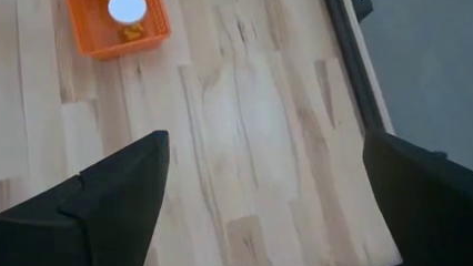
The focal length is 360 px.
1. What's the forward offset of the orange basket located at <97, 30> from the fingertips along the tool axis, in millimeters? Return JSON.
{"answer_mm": 389}
